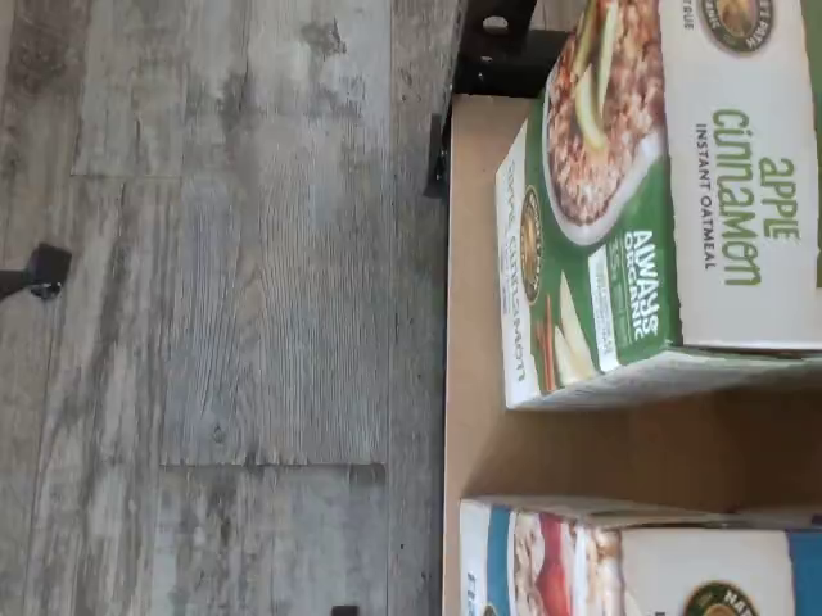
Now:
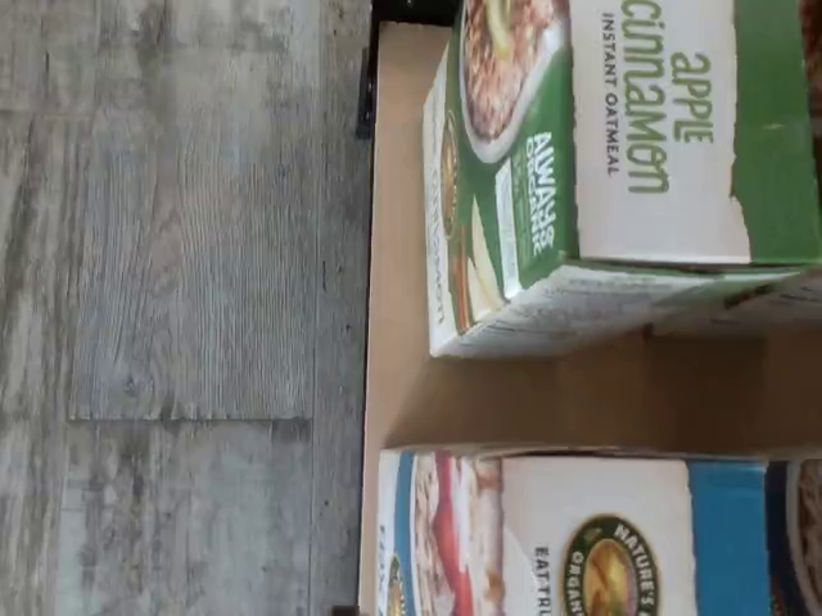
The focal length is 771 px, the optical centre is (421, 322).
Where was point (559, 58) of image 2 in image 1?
[657, 165]
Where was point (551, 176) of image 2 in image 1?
[653, 270]
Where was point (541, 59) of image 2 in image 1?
[639, 164]
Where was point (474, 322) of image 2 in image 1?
[561, 386]
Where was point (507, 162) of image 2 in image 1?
[602, 248]
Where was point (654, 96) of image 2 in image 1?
[744, 198]
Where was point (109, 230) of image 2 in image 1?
[197, 286]
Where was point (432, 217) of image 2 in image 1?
[509, 279]
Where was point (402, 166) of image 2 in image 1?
[476, 227]
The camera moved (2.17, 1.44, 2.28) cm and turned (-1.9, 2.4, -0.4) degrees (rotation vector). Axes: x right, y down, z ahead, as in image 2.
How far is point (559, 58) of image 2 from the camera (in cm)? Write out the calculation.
Match in image 1: (657, 165)
Lens distortion: small
Corrected for the turn = (657, 165) rotated by (1.9, -2.4, 0.4) degrees = (625, 142)
Shift in y = 142 - 58 = 84 px
Pixels from centre = 142 - 322 = -180 px
Depth = (focal length * move down - pixels from centre * move ahead) / shift = (771 * 1.44 - (-180) * 2.28) / 84 = (1110.24 - (-410.4)) / 84 = 1520.64 / 84 = 18.1 cm
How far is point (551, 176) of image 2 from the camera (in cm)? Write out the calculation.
Match in image 1: (653, 270)
Lens distortion: small
Corrected for the turn = (653, 270) rotated by (1.9, -2.4, 0.4) degrees = (619, 246)
Shift in y = 246 - 176 = 70 px
Pixels from centre = 246 - 322 = -76 px
Depth = (focal length * move down - pixels from centre * move ahead) / shift = (771 * 1.44 - (-76) * 2.28) / 70 = (1110.24 - (-173.28)) / 70 = 1283.52 / 70 = 18.3 cm
